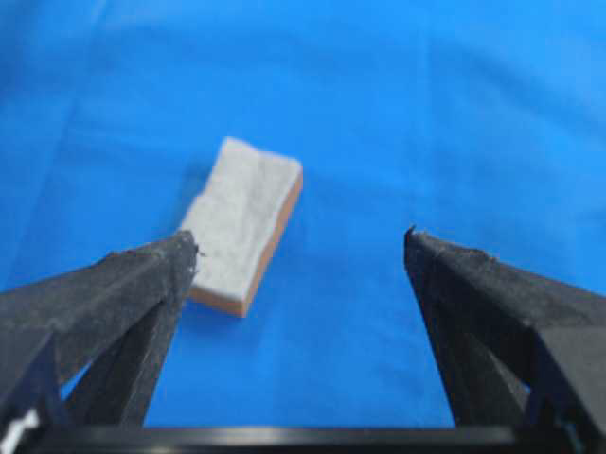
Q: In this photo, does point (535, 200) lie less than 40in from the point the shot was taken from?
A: Yes.
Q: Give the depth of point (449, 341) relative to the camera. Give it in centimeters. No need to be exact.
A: The camera is 13cm from point (449, 341).
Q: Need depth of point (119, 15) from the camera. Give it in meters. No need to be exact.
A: Roughly 0.52m from the viewpoint.
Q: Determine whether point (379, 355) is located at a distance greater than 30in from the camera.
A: No.
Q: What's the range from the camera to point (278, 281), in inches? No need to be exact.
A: The depth is 16in.
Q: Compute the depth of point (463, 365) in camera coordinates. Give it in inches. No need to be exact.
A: Maybe 5in.
